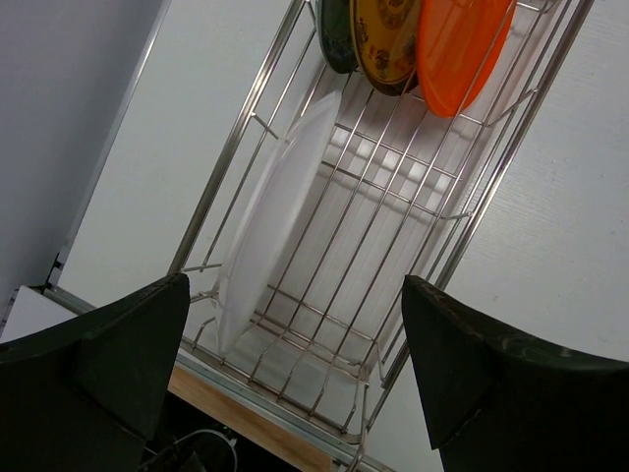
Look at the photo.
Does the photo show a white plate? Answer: Yes.
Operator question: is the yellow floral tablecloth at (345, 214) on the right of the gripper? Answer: This image doesn't seem to have a yellow floral tablecloth in it.
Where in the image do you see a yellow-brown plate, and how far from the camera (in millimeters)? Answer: (388, 39), 313 millimeters
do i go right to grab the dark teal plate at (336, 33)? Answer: Yes.
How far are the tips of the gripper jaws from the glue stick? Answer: There isn't a glue stick in this view.
